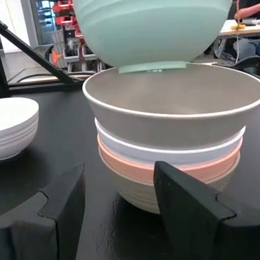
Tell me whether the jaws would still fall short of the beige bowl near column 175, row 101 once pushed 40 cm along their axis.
No.
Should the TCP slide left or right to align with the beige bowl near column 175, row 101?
Right.
